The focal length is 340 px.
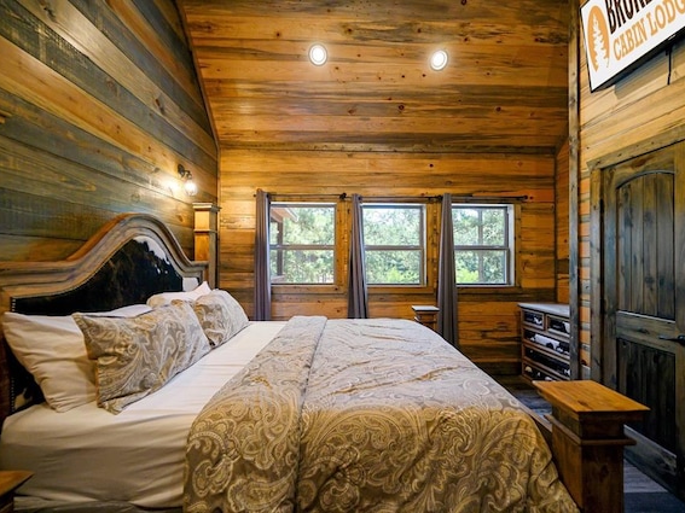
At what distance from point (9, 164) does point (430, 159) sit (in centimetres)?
365

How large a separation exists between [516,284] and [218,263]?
139 inches

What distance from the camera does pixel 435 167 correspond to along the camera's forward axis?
13.3ft

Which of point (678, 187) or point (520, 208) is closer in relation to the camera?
point (678, 187)

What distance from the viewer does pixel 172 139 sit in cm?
291

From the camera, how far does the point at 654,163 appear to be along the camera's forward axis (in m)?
1.99

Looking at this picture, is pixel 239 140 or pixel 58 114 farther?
pixel 239 140

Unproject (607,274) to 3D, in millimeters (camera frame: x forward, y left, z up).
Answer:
(2323, -1824, -124)

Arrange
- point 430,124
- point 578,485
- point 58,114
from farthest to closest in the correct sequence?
point 430,124 → point 58,114 → point 578,485

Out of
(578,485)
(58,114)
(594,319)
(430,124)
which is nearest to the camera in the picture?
(578,485)

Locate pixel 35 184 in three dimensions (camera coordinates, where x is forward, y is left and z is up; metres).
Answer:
(1.57, 1.40, 0.33)

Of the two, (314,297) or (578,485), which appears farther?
(314,297)

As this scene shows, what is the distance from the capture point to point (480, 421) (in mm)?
1179

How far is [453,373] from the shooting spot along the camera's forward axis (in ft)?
5.11

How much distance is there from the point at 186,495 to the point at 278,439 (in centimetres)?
33

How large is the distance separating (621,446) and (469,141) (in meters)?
3.62

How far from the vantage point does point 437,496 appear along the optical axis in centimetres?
110

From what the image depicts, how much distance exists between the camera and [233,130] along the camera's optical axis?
3.88 meters

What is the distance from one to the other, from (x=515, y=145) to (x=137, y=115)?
386cm

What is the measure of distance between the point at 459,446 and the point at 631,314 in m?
1.78

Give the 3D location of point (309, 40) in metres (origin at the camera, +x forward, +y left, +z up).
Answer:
(3.18, 0.30, 2.02)

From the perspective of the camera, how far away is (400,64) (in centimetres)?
336

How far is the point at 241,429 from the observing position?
1.15m
